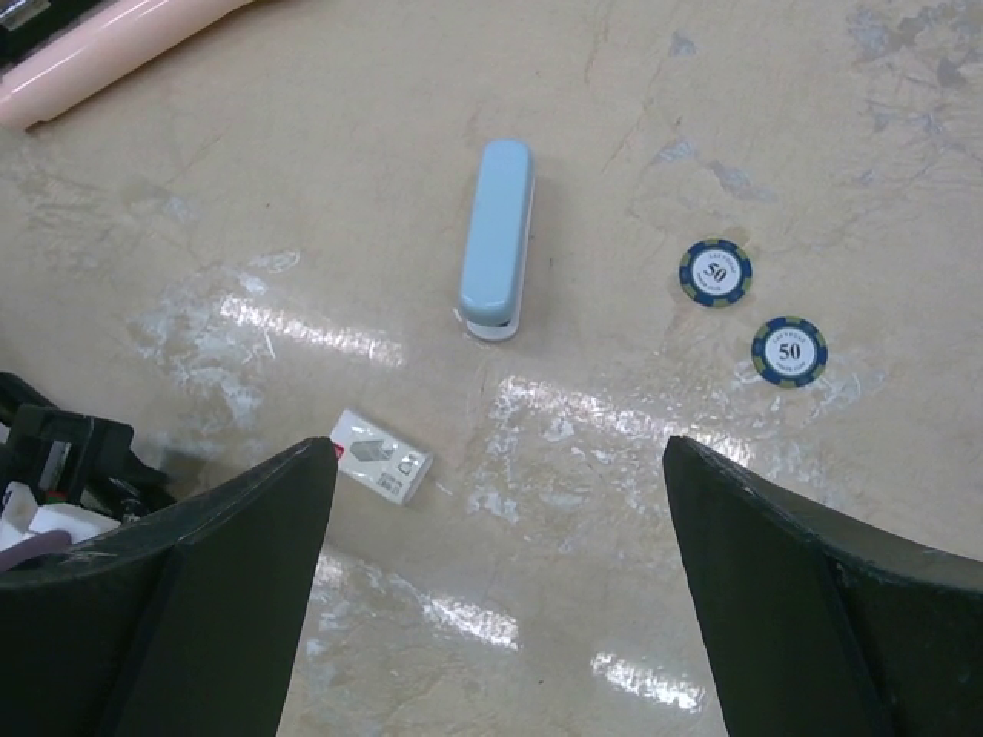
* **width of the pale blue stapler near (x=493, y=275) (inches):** 1.2
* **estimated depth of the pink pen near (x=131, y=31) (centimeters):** 36.6
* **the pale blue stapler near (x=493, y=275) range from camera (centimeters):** 30.2
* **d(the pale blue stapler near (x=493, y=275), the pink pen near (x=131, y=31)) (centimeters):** 28.3
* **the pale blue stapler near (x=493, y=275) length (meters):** 0.109
